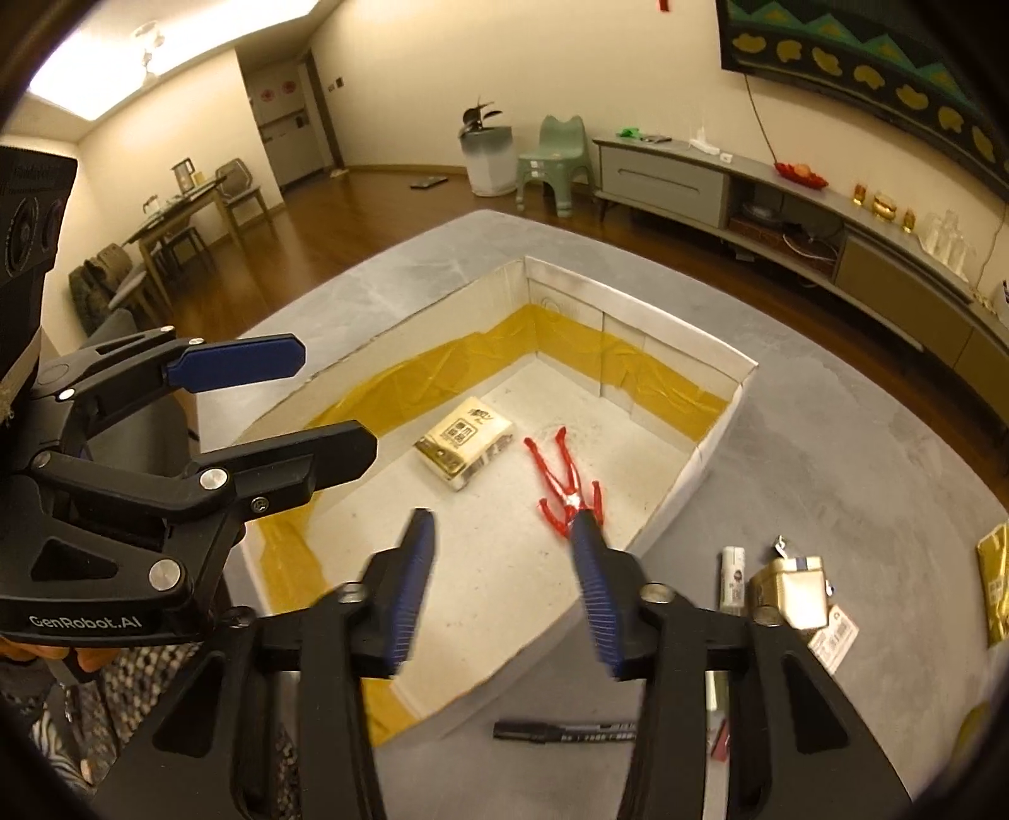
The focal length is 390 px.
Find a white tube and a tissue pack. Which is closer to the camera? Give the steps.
White tube: pixel (733, 578), depth: about 22.4 cm
Tissue pack: pixel (463, 451), depth: about 32.0 cm
Comparison: 22.4 < 32.0
Closer: white tube
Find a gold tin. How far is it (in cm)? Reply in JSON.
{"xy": [789, 590], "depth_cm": 17.7}
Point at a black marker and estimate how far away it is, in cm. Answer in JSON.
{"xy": [560, 731], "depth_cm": 18.2}
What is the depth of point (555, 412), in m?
0.363
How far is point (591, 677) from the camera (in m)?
0.210
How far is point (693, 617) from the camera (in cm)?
6.4
